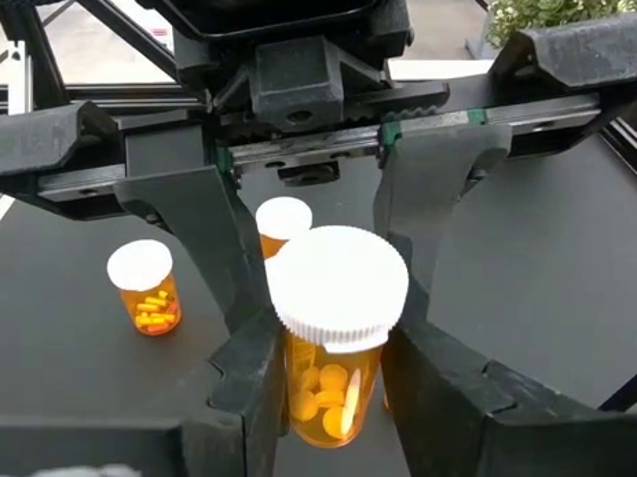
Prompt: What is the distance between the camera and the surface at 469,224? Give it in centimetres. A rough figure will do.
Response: around 46 cm

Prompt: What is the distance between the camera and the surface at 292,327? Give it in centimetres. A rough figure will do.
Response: around 8 cm

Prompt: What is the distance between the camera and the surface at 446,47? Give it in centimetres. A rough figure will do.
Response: around 298 cm

